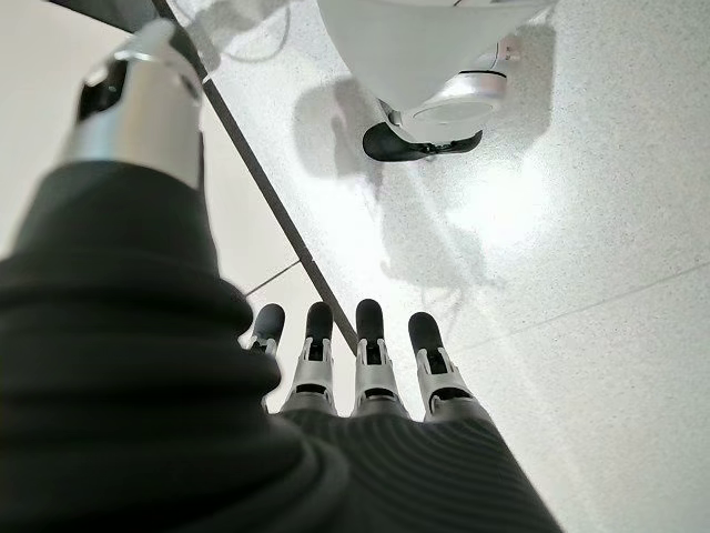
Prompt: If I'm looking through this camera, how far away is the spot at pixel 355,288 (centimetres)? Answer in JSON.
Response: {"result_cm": 67.0}

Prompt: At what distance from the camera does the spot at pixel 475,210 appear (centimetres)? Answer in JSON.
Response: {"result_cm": 58.8}

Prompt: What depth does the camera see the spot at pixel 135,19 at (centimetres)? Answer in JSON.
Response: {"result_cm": 51.6}

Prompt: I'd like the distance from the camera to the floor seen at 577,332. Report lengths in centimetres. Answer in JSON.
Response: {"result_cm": 58.1}

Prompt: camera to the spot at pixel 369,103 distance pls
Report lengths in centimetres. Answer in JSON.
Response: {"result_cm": 60.4}

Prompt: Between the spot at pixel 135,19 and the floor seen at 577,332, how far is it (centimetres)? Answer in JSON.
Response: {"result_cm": 82.4}

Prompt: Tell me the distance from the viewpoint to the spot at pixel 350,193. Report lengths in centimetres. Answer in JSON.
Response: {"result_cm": 64.0}

